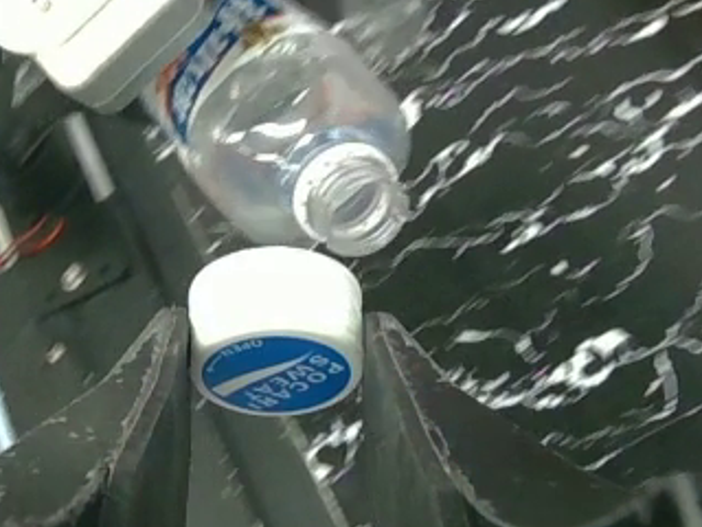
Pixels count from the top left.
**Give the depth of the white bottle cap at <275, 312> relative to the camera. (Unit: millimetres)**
approximately 131 mm

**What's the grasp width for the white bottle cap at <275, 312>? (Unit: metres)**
approximately 0.03 m

